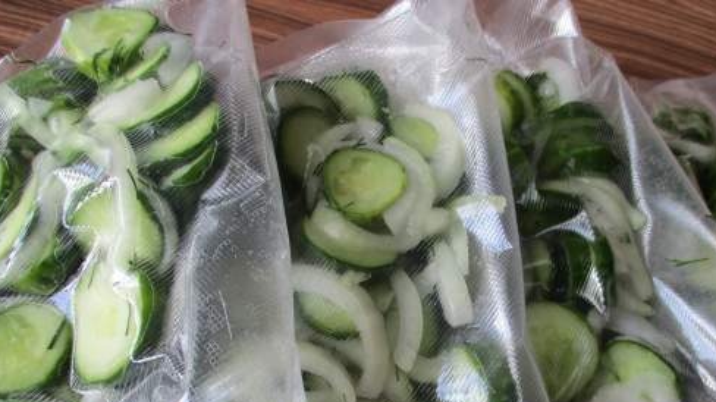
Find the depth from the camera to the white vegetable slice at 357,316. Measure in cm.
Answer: 52.2 cm.
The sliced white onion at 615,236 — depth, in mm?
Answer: 605 mm.
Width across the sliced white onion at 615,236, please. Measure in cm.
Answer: 1.3 cm.
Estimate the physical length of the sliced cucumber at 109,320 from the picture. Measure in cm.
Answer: 4.4 cm.
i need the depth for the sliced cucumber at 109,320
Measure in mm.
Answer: 501 mm.
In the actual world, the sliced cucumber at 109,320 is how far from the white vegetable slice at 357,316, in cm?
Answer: 9.9 cm.
